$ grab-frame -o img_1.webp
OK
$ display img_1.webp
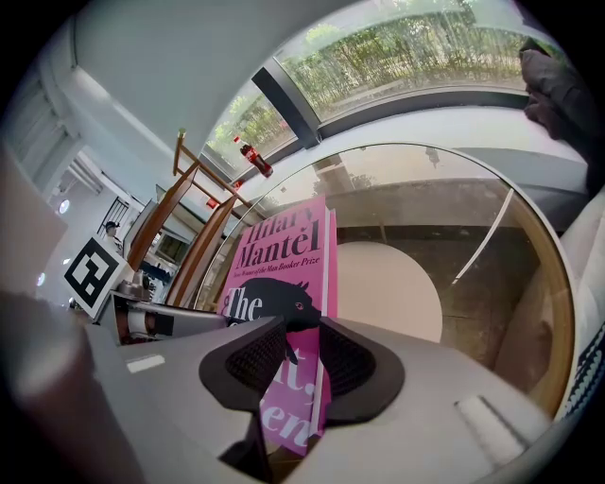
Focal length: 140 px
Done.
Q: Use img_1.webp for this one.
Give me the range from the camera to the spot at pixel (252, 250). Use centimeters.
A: 16.1 cm
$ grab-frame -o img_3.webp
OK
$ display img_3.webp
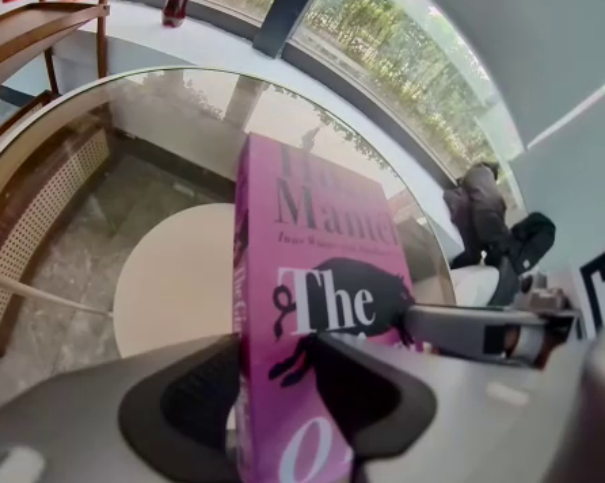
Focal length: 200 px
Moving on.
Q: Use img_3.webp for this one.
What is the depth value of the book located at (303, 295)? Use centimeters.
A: 10.8 cm
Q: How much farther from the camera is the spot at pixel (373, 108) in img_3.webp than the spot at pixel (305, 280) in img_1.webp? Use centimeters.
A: 46.0 cm
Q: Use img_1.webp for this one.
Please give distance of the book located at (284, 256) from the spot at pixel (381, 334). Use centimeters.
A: 10.1 cm
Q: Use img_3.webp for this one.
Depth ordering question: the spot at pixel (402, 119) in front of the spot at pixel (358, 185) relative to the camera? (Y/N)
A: N
